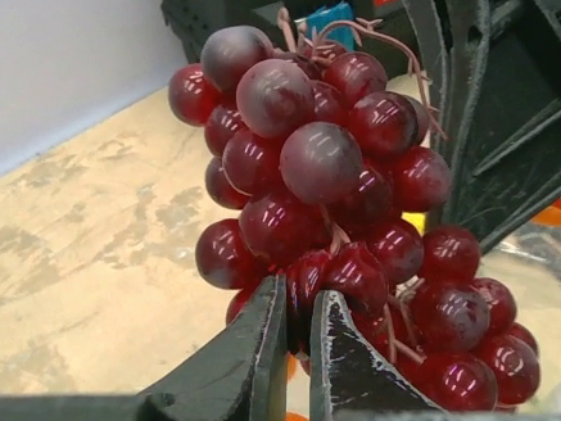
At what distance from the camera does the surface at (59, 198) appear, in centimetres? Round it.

That's 62 centimetres.

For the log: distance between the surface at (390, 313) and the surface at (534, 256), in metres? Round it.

Approximately 0.41 metres.

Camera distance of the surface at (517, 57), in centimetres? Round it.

Somewhere near 19 centimetres.

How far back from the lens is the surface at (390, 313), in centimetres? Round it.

It's 15 centimetres away.

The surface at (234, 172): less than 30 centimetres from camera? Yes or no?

yes

